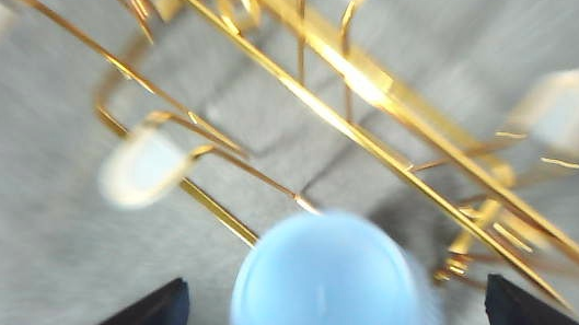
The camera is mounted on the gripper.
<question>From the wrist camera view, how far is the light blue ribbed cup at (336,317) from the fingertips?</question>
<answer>about 25 mm</answer>
